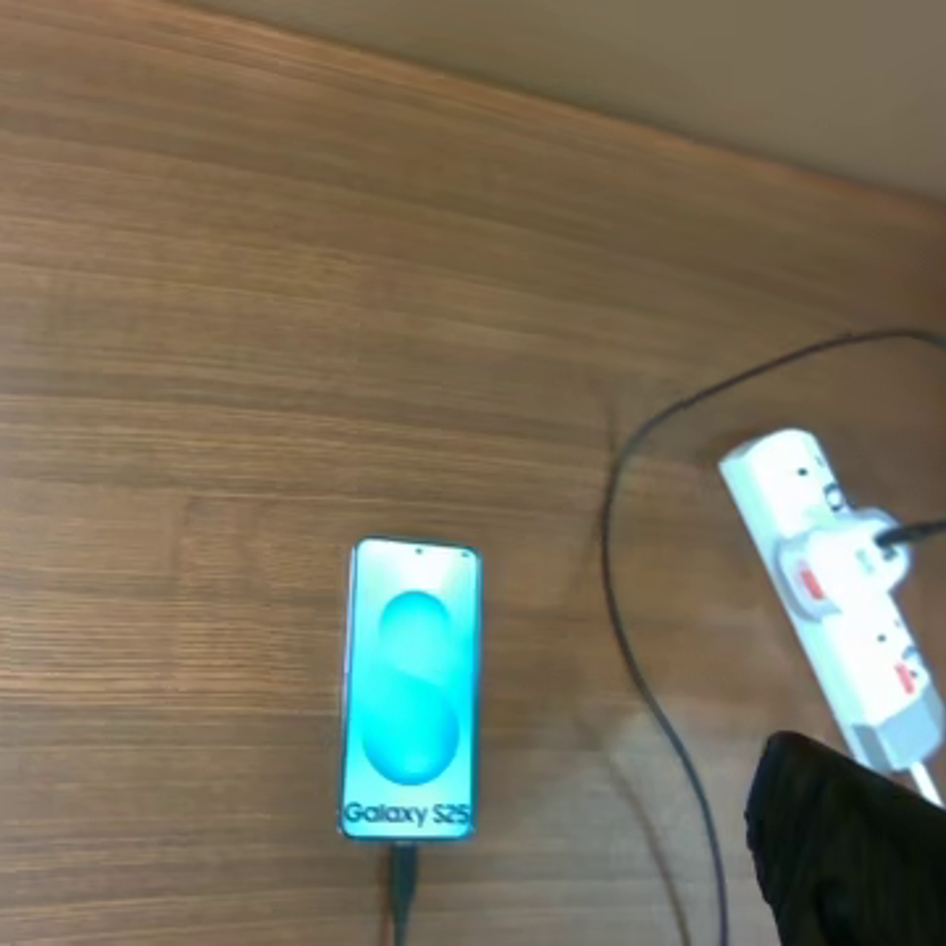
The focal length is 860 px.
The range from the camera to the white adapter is 18.3 inches.
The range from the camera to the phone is 17.3 inches.
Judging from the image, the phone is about 5.7 inches long.
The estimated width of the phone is 2.7 inches.
